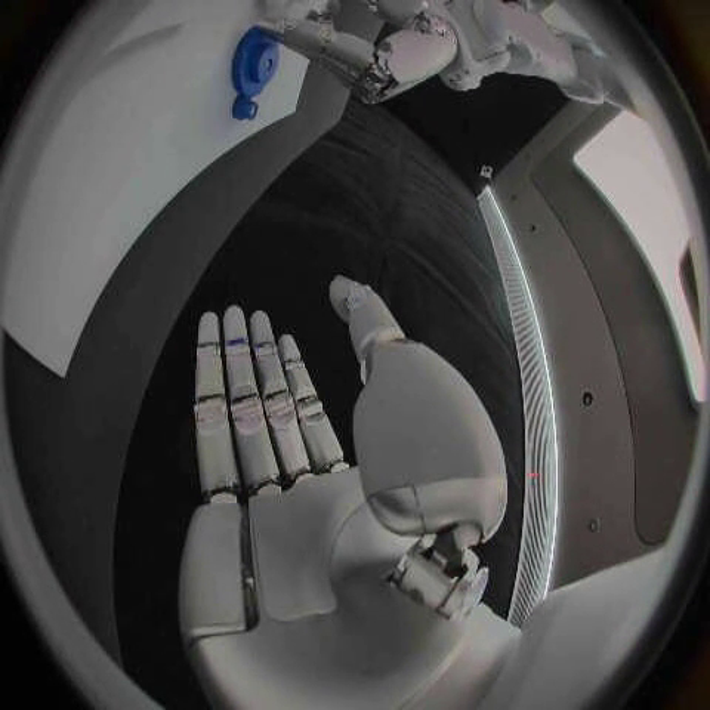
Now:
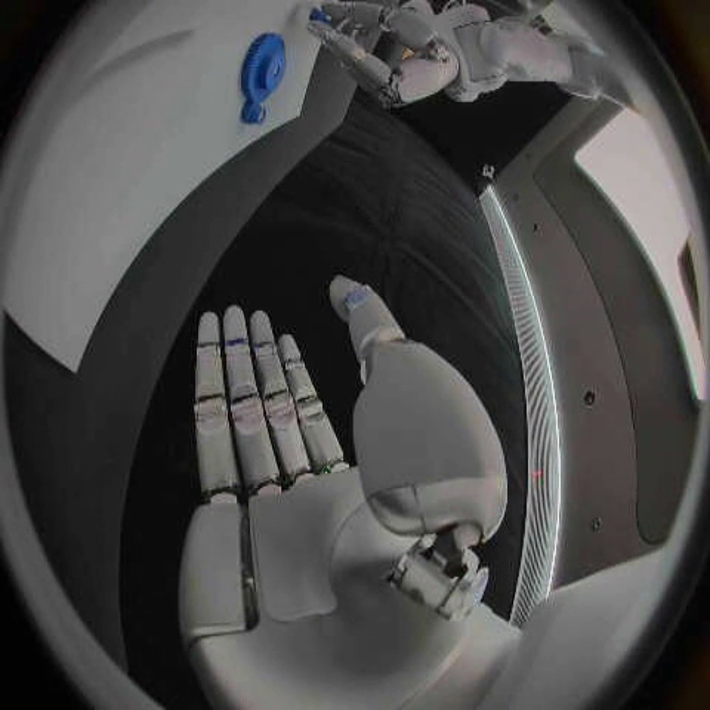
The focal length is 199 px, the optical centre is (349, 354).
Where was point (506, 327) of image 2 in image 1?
[504, 327]
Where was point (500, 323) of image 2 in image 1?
[498, 323]
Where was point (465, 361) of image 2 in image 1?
[463, 362]
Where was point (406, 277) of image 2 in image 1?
[404, 277]
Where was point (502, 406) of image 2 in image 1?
[500, 406]
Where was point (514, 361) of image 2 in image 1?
[511, 361]
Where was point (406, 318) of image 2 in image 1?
[405, 318]
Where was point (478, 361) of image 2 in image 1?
[477, 362]
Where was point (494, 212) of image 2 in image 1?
[492, 213]
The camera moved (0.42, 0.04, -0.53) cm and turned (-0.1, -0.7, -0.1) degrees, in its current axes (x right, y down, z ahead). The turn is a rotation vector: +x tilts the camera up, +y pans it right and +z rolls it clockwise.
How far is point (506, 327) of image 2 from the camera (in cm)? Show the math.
In image 1: (504, 327)
Lens distortion: too large to triangulate
Estimated depth ≈ 143.4 cm
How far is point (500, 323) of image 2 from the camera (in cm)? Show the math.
In image 1: (498, 323)
Lens distortion: too large to triangulate
Estimated depth ≈ 138.9 cm
